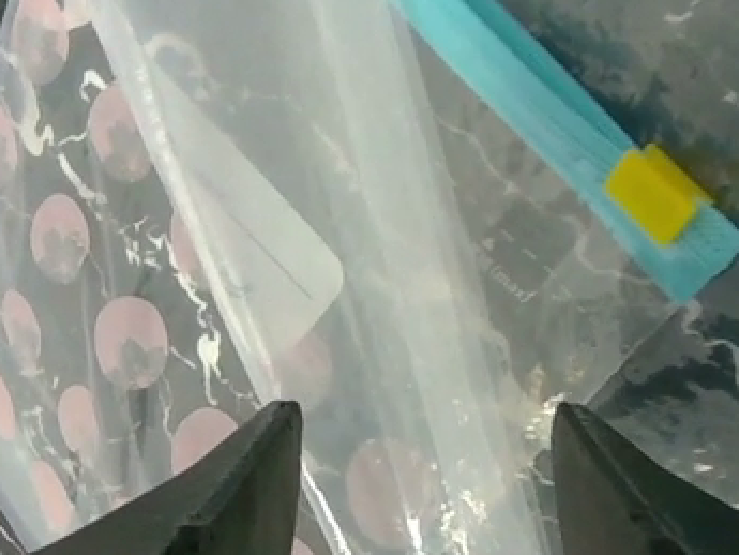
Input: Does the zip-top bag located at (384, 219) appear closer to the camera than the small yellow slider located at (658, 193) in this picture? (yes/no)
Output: no
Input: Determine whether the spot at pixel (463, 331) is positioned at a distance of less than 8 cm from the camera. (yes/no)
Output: no
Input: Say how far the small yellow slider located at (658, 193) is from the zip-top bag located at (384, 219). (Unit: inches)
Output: 2.6 in
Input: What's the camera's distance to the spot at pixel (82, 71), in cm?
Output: 24.1 cm
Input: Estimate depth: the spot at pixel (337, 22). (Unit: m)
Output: 0.181 m
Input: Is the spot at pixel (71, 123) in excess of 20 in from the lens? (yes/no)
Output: no
